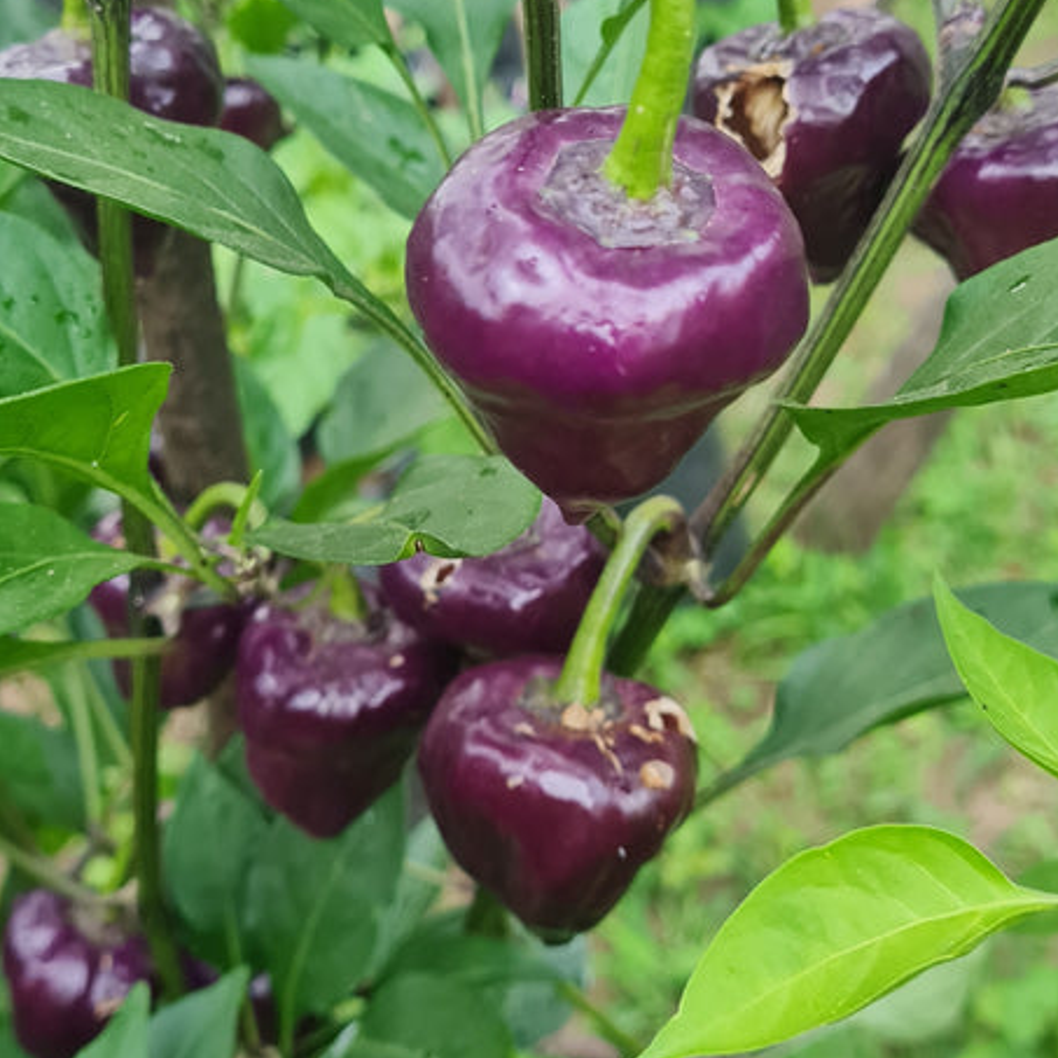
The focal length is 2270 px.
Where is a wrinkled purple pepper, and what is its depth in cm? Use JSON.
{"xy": [606, 295], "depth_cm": 19.0}
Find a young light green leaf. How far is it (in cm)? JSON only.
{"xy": [841, 940], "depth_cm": 21.3}
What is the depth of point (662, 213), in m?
0.198
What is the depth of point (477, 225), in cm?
19.7
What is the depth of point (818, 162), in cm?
25.6
